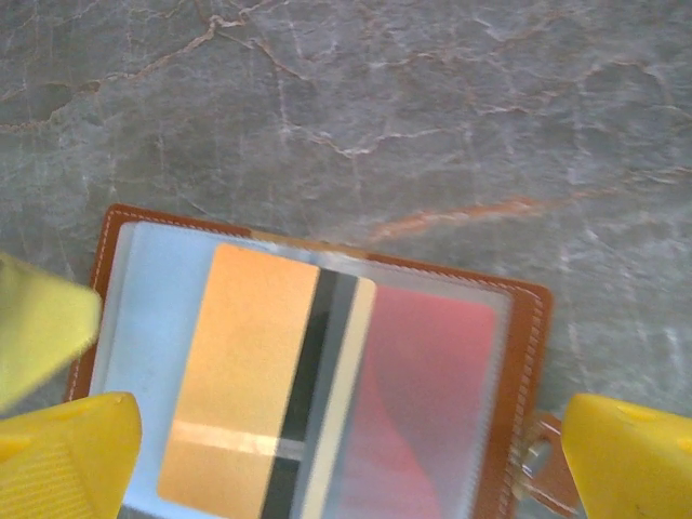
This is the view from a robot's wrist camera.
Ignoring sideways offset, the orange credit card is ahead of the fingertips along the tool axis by 34 mm.
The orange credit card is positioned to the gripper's left.
